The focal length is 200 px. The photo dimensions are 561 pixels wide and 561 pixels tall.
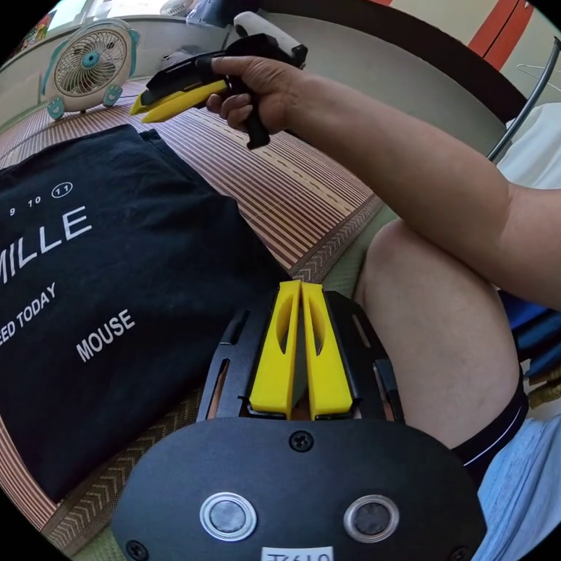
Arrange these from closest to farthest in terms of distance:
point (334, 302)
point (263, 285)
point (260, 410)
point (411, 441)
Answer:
point (411, 441), point (260, 410), point (334, 302), point (263, 285)

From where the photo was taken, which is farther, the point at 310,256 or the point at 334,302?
the point at 310,256

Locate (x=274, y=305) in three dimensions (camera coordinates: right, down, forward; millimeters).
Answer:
(-3, 13, 105)

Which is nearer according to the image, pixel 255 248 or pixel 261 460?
pixel 261 460

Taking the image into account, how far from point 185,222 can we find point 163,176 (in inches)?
3.62

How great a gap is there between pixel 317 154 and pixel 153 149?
0.425 meters

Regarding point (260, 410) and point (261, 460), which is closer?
point (261, 460)

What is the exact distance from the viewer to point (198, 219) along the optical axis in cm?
21.2

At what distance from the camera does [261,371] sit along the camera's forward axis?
72 mm

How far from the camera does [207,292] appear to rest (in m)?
0.177

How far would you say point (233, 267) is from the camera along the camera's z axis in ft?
0.653

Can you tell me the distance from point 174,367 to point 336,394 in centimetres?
12.8

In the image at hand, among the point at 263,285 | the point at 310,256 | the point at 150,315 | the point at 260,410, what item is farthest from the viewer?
the point at 310,256

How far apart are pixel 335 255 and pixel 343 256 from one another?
1.8 centimetres

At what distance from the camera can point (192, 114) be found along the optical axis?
0.442 metres

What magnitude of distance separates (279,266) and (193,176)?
0.174 meters

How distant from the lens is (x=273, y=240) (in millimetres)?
267

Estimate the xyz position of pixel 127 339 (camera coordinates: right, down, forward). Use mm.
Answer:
(-122, 45, 132)

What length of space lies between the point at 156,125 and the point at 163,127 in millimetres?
27

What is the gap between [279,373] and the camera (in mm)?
71

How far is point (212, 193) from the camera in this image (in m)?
0.230

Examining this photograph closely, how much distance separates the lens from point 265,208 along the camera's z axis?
29.8 centimetres

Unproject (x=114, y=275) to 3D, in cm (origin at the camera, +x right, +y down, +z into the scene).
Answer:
(-15.1, -0.6, 15.2)
